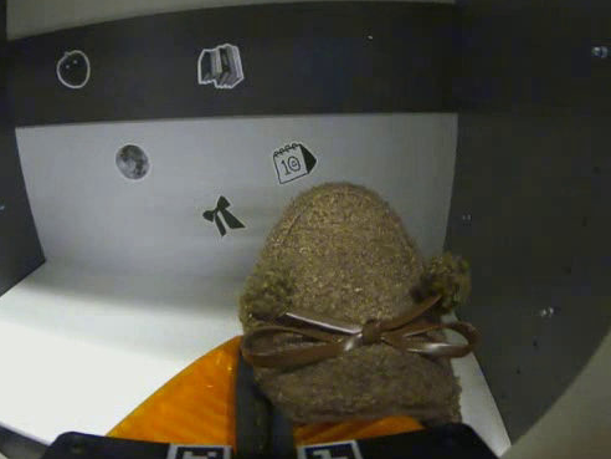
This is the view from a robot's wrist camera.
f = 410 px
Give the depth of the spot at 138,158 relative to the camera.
Roughly 14.8 inches
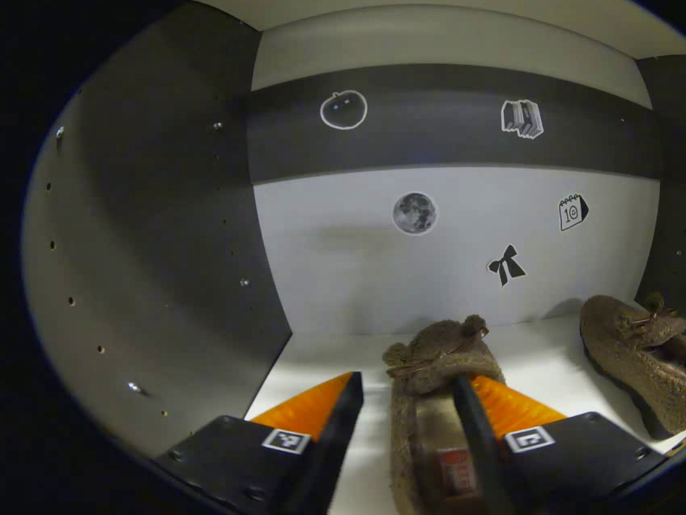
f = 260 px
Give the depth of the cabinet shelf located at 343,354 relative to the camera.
Roughly 10.5 inches
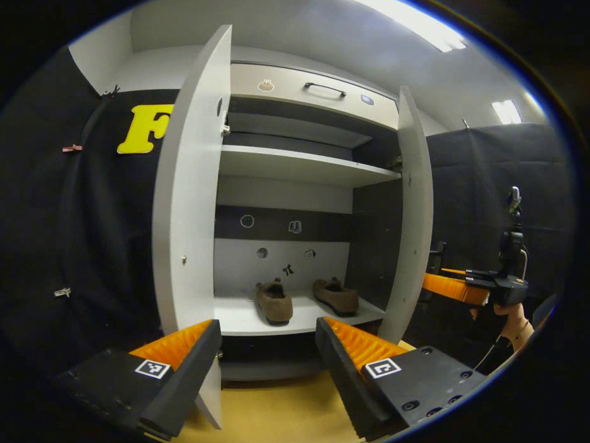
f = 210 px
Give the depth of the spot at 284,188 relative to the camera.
Roughly 27.7 inches
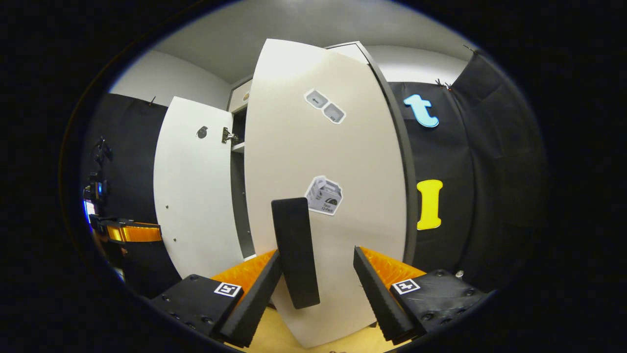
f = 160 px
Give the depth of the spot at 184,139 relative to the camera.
Roughly 11.8 inches
